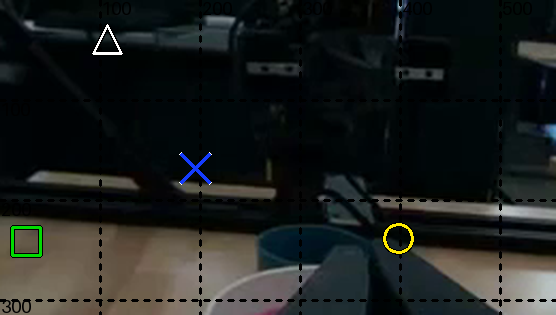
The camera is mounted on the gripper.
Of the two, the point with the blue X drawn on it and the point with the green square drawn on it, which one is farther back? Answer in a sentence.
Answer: Comparing the point with the blue X drawn on it with the point with the green square drawn on it, the object at greater depth is the point with the blue X drawn on it.
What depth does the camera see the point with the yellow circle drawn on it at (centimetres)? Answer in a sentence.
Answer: From where the picture was taken, the point with the yellow circle drawn on it is about 79.0 cm away.
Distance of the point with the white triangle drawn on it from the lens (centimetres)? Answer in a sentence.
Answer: Seen from the camera, the point with the white triangle drawn on it lies at a depth of 114.5 cm.
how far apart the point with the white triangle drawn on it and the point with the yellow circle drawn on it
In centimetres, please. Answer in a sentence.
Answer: In the real scene, the point with the white triangle drawn on it and the point with the yellow circle drawn on it are separated by 61.9 cm, point to point.
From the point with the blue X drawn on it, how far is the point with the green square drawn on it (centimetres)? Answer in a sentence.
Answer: The straight-line distance between the point with the blue X drawn on it and the point with the green square drawn on it is 46.9 cm.
